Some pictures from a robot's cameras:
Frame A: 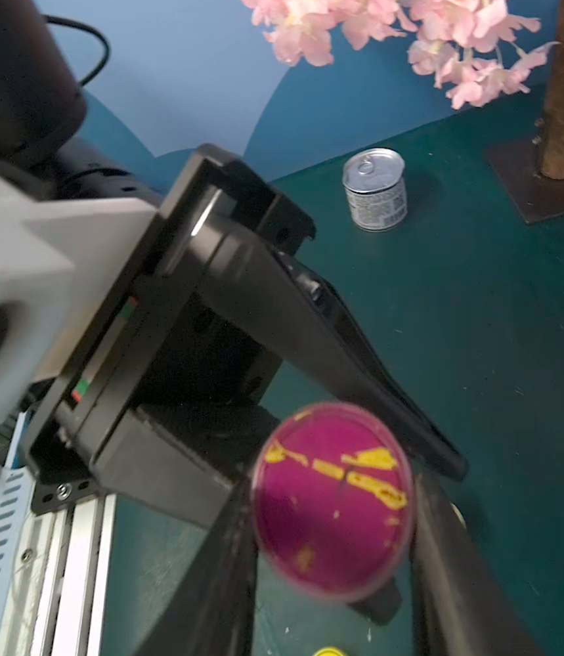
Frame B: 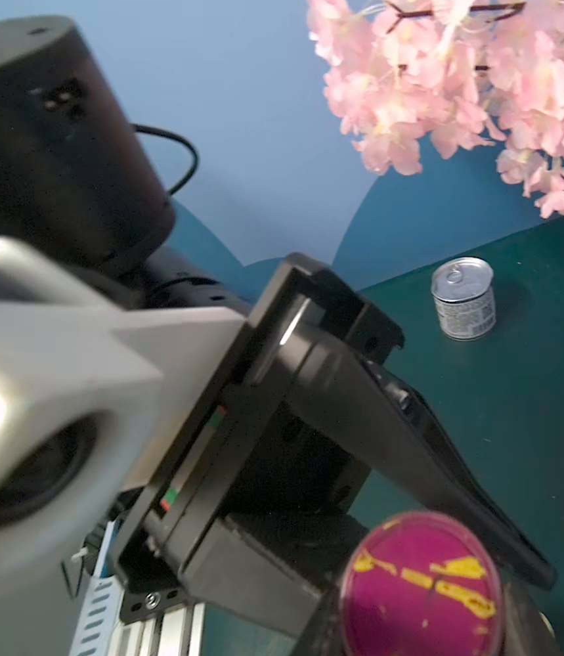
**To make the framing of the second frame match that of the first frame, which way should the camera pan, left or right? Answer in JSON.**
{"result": "right"}

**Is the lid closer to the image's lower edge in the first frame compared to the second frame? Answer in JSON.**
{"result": "no"}

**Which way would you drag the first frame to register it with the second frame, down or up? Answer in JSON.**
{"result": "down"}

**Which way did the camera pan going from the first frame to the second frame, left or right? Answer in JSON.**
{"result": "left"}

